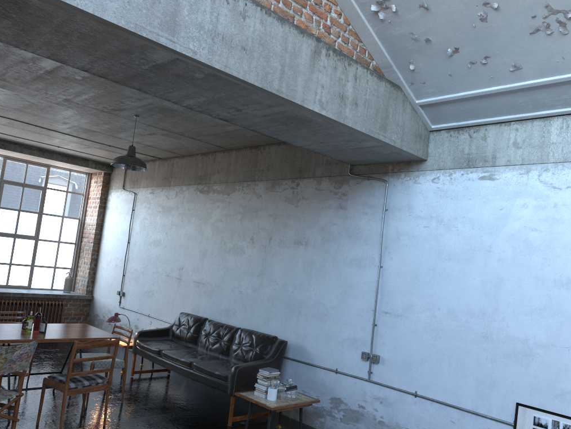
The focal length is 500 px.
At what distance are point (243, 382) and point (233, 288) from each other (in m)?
2.01

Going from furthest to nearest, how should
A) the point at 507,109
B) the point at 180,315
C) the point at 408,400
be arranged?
the point at 180,315 → the point at 408,400 → the point at 507,109

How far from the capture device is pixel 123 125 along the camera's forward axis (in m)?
7.83

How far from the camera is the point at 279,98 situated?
4279 millimetres

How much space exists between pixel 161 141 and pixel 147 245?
247cm

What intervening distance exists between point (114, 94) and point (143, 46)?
3.04m

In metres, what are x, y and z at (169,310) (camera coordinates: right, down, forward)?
(-2.13, 1.77, 9.23)

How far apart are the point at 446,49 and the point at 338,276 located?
308 centimetres

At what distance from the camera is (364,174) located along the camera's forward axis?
650 centimetres

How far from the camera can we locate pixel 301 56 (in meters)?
4.38

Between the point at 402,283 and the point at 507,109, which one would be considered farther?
the point at 402,283

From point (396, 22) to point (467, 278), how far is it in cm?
271

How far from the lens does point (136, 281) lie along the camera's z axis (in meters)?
10.2

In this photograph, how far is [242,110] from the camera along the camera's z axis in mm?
4738

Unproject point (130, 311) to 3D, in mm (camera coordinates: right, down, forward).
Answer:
(-3162, 1985, 10231)

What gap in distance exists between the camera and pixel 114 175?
11.7 metres

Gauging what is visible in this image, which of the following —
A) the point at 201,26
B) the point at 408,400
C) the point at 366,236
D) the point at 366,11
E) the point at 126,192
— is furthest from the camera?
the point at 126,192

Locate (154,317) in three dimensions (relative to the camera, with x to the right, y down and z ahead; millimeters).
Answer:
(-2490, 1954, 9518)

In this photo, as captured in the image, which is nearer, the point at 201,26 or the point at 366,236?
the point at 201,26

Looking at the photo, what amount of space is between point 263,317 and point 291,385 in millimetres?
1421

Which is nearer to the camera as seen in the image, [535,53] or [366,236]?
[535,53]

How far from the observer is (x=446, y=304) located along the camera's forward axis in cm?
545

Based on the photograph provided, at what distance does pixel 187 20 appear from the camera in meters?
3.56
